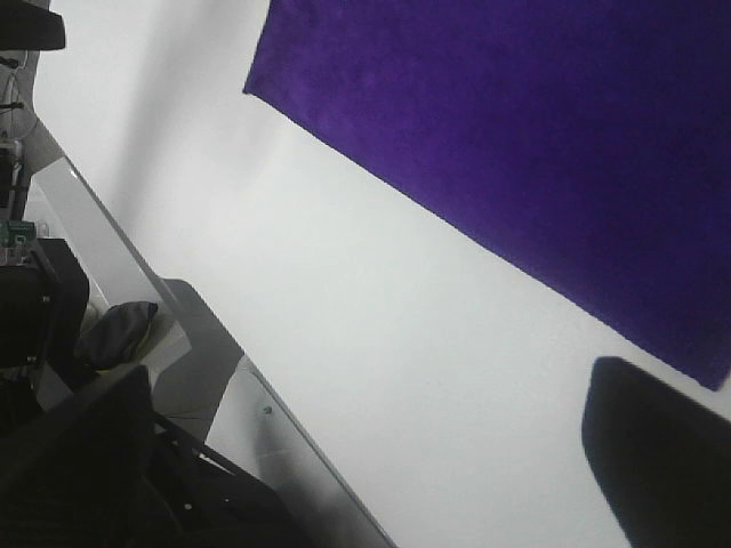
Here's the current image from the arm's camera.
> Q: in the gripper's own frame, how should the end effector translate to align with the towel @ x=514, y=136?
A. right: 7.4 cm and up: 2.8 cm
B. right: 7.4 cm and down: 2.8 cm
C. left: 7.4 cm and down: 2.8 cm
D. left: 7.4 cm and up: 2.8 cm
A. right: 7.4 cm and up: 2.8 cm
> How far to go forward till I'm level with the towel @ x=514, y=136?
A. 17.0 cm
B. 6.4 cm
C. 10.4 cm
A. 17.0 cm
